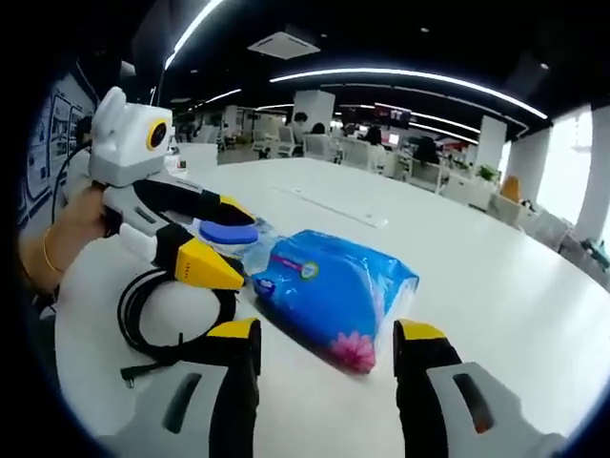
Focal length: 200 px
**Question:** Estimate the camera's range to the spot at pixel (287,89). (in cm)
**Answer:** Roughly 439.0 cm

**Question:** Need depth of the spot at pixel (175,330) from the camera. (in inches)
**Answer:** Roughly 5.3 in

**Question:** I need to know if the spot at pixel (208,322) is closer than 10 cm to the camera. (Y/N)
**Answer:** N

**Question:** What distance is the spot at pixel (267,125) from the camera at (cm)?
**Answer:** Roughly 487.8 cm

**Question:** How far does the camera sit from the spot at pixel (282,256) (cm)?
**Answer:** Roughly 18.8 cm

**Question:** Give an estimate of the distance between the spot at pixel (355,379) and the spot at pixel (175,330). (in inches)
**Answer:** Roughly 6.6 in

